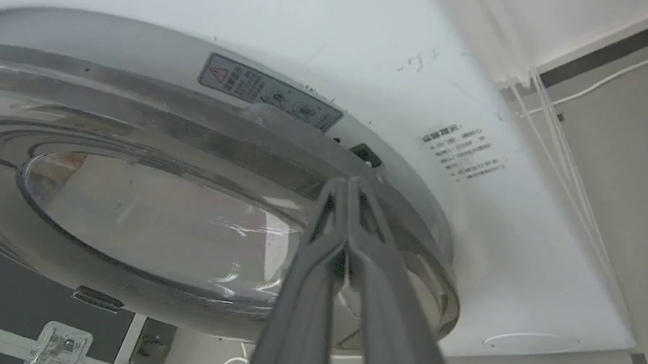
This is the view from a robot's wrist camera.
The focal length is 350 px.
Please verify whether the lens is less than 120 cm from the spot at (641, 92). (Y/N) Y
What's the distance to the spot at (77, 334) from the camera position? Depth: 95.4 cm.
Estimate the camera's range to the spot at (624, 100). 63.4 cm from the camera.
